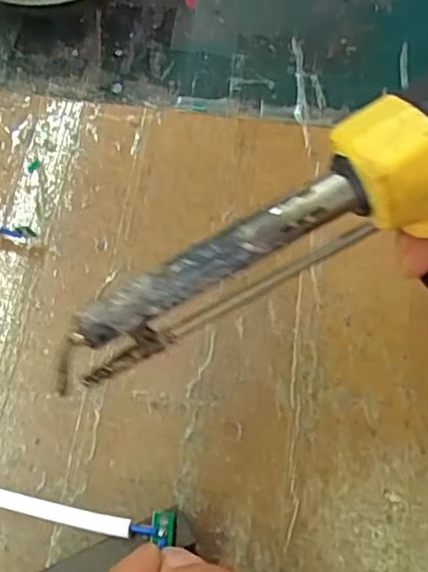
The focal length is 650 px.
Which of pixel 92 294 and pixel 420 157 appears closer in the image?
pixel 420 157

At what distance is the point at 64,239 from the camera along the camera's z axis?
30.1 centimetres

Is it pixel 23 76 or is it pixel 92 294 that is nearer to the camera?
pixel 92 294

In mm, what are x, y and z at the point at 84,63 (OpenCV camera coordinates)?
(-72, -123, 350)

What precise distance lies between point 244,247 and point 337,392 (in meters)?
0.12

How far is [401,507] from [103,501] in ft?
0.38

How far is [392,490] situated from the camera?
264 millimetres

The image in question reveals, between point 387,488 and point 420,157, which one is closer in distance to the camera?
point 420,157

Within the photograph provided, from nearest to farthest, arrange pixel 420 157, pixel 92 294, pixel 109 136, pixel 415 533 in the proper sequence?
pixel 420 157 < pixel 415 533 < pixel 92 294 < pixel 109 136

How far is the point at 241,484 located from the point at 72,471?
0.07 m

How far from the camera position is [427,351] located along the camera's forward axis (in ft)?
0.94

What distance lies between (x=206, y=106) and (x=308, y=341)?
137mm

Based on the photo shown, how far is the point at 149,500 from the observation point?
0.26m

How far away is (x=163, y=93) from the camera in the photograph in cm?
34.3

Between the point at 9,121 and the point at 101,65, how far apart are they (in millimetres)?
61

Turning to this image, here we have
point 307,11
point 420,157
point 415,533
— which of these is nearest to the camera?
point 420,157

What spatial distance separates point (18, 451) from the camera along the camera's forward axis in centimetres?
26.2

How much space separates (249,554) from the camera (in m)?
0.25

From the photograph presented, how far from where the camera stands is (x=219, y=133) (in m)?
0.33

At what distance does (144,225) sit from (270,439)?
114 mm

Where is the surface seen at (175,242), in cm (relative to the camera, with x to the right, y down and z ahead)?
(-1.9, -2.1, 30.5)

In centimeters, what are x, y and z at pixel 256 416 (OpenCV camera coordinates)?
(1.7, 5.4, 27.3)

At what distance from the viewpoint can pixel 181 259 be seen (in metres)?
0.18
